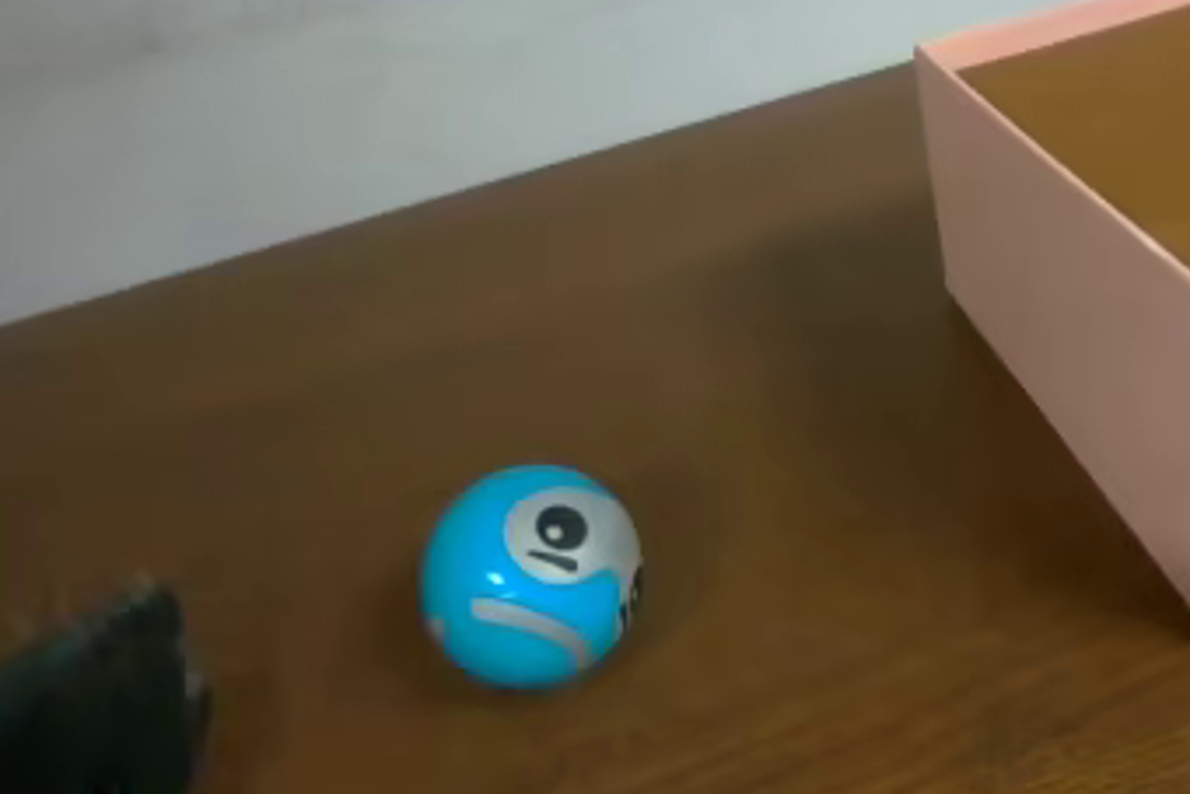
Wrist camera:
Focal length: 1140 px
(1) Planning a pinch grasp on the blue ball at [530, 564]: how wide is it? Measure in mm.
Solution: 56
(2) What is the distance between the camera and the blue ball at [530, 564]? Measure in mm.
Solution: 286
